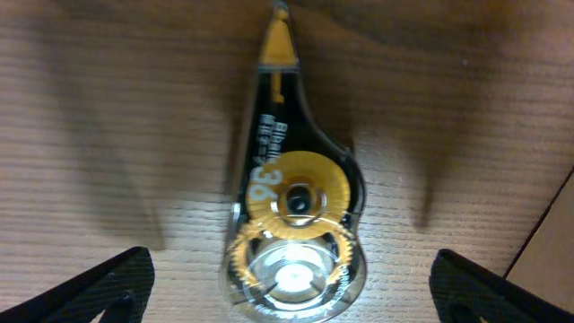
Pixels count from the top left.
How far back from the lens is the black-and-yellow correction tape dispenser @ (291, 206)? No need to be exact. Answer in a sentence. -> Seen from the camera, the black-and-yellow correction tape dispenser @ (291, 206) lies at a depth of 3in.
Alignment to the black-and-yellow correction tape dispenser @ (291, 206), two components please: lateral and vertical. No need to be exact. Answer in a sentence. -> For a straight-on approach to the black-and-yellow correction tape dispenser @ (291, 206), shift the end effector 0in right and 1in up.
